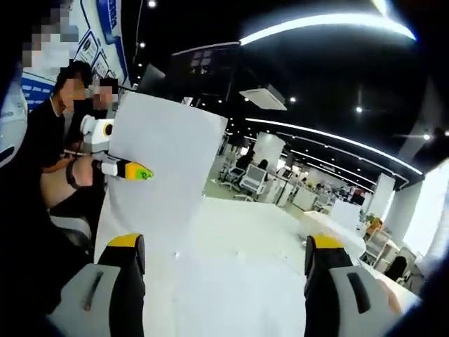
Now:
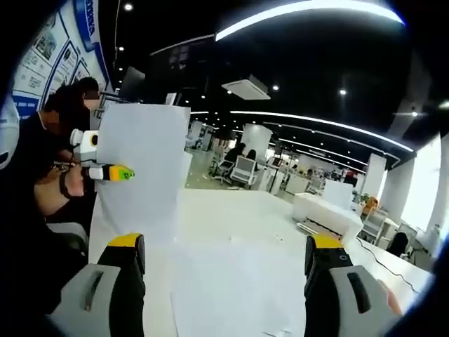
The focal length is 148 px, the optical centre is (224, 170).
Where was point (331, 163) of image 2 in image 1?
[340, 179]
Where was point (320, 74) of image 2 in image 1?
[337, 89]
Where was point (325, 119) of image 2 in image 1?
[338, 135]
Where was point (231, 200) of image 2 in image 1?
[240, 211]
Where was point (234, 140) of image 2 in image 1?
[247, 148]
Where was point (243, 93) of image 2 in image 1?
[260, 101]
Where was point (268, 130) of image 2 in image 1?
[281, 141]
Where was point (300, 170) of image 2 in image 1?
[309, 184]
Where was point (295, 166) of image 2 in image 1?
[304, 179]
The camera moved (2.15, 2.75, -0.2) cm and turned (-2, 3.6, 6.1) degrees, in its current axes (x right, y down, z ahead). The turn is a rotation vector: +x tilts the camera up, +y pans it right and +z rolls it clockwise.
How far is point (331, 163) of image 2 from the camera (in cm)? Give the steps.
Match in image 1: (340, 179)
Lens distortion: too large to triangulate
Estimated depth ~ 482.5 cm
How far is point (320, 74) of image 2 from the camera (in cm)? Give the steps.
Match in image 1: (337, 89)
Lens distortion: too large to triangulate
Estimated depth ~ 186.4 cm
